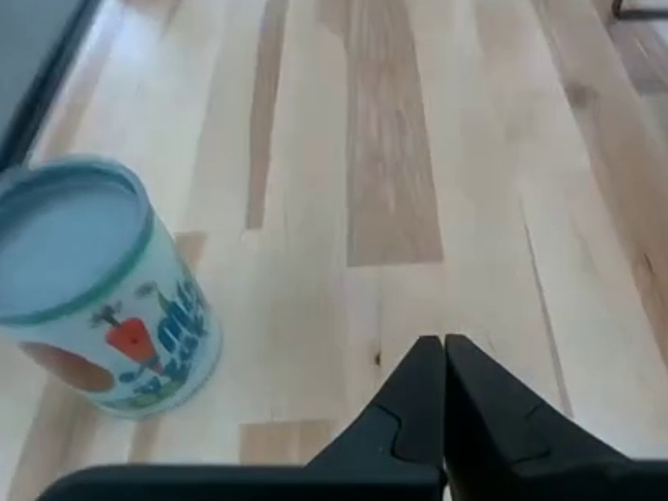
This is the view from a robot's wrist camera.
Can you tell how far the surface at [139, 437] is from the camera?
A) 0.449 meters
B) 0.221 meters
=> B
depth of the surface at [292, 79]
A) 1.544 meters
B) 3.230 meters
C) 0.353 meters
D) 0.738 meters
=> C
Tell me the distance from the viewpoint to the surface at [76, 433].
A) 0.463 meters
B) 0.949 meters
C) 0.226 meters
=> C
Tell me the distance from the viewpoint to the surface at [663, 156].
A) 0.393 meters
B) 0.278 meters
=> B
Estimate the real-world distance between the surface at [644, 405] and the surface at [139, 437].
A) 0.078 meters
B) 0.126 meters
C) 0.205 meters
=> C
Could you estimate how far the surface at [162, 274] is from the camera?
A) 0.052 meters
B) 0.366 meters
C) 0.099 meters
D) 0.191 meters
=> D
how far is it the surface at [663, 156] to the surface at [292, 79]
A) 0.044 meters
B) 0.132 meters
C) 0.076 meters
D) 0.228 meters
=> D
